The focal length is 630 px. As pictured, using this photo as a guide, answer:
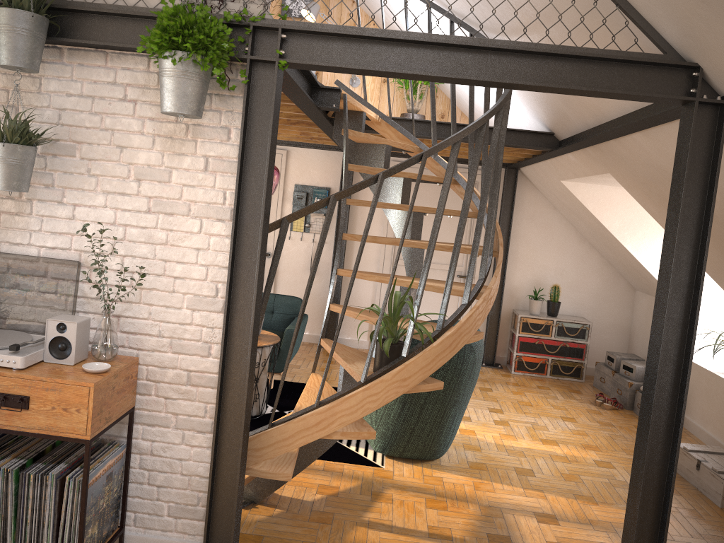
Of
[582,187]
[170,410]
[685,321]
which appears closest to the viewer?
[685,321]

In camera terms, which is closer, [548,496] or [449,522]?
[449,522]

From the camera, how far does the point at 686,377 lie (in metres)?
2.70

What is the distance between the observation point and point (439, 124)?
5156 mm

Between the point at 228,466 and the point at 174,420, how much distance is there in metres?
0.33

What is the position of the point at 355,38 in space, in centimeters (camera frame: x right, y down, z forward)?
(-3, -90, 274)

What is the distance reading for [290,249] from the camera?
764 centimetres

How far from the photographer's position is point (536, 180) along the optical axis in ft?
23.2

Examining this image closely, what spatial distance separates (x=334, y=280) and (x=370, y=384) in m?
1.10

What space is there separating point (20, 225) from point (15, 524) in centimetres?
130

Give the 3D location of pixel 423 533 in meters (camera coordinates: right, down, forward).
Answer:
(0.34, 1.60, 3.46)

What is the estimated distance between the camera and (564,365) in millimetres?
7154

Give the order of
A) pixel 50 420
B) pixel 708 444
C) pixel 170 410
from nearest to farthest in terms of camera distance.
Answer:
pixel 50 420
pixel 170 410
pixel 708 444

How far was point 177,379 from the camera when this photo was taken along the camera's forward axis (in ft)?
9.60

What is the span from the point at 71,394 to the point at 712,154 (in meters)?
2.83

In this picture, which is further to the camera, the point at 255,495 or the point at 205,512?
the point at 255,495

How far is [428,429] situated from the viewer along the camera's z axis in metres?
4.32

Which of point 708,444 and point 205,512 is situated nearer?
point 205,512

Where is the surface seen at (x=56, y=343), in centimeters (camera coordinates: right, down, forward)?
(-131, 42, 268)

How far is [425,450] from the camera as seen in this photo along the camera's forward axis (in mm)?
4371

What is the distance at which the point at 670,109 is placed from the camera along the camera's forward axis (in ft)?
9.41

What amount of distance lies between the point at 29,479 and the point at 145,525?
2.19 ft

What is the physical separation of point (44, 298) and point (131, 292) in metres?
0.41
